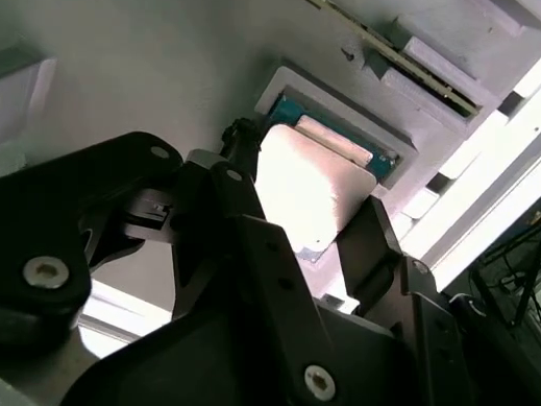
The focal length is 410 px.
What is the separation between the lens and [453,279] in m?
0.197

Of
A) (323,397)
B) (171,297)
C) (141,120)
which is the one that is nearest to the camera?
(323,397)

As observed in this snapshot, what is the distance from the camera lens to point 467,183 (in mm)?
171

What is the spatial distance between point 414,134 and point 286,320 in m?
0.105

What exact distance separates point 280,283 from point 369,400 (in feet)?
0.087

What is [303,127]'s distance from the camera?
0.137 m

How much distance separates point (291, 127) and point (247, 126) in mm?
16

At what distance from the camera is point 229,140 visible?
0.142 meters

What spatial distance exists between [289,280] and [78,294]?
0.039m

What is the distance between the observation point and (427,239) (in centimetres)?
18.7

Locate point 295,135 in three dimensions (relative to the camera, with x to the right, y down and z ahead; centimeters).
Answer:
(0.8, -2.2, 13.7)

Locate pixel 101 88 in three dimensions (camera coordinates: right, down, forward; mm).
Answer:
(-61, -41, 150)

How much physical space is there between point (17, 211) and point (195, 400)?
0.149 feet

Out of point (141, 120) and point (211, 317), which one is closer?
point (211, 317)

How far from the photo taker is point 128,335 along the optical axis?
230mm

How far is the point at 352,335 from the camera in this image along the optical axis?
0.284ft

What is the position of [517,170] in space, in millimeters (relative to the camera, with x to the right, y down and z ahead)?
(101, -13, 167)

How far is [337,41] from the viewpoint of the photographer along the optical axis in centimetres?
13.8

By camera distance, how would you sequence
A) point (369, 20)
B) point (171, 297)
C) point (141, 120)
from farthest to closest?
point (171, 297) → point (141, 120) → point (369, 20)

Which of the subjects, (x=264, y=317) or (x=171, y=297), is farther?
(x=171, y=297)

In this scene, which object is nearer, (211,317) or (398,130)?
(211,317)

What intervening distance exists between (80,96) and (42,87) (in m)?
0.013

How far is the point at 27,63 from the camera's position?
0.137 m
